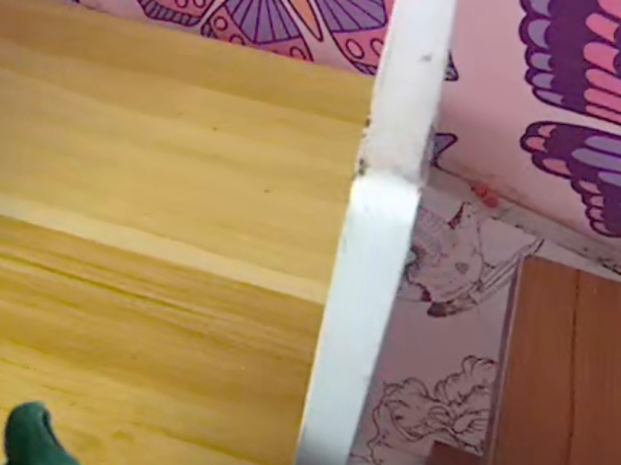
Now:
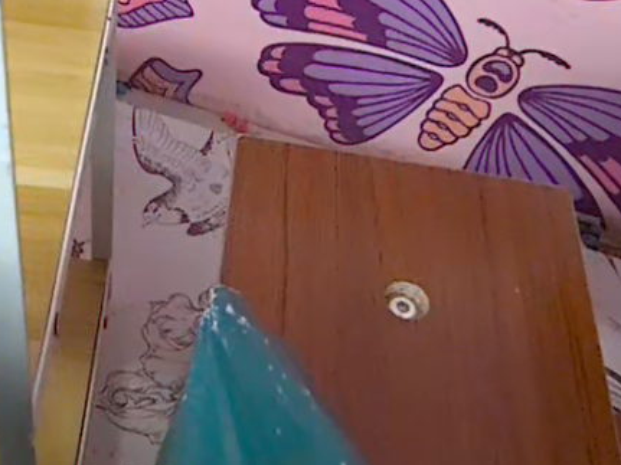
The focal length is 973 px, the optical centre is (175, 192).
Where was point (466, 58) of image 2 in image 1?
out of view
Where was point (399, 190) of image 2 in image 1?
out of view
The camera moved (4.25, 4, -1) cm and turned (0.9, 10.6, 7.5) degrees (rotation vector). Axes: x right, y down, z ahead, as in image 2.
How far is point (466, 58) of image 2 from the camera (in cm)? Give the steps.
In image 1: out of view, so can't triangulate
Estimated depth ≈ 62.0 cm
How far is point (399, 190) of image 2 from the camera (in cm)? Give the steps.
In image 1: out of view, so can't triangulate
Estimated depth ≈ 41.9 cm
